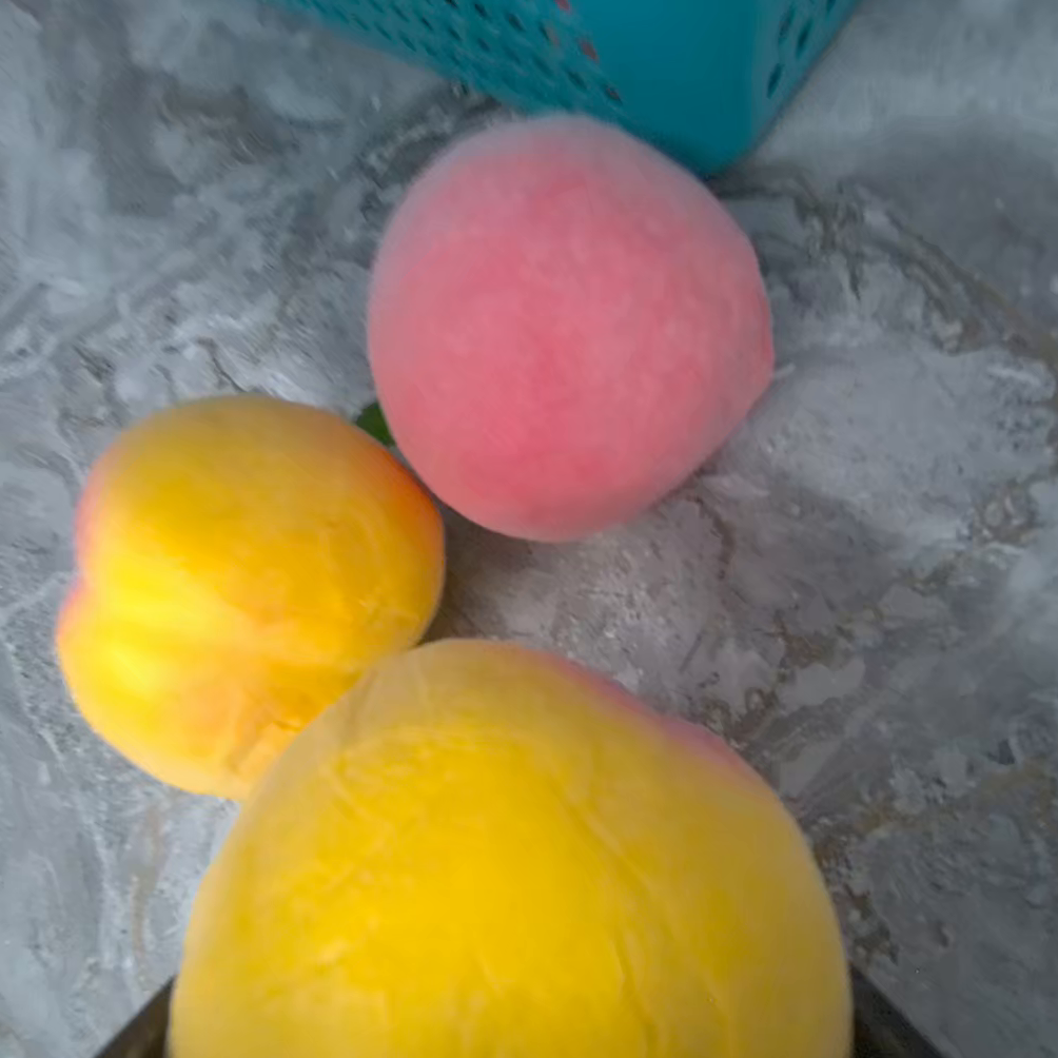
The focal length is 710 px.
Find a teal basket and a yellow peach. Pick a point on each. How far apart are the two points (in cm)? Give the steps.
Teal basket: pixel (681, 60), depth ≈ 14.2 cm
Yellow peach: pixel (259, 539), depth ≈ 12.6 cm
Offset in the image plane ≈ 12.1 cm
Depth offset = 14.2 − 12.6 = 1.6 cm
Distance = √(offset in the image plane² + depth offset²) = √(12.1² + 1.6²) = 12.2 cm
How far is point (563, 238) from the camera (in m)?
0.112
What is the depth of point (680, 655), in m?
0.159
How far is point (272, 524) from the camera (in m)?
0.127
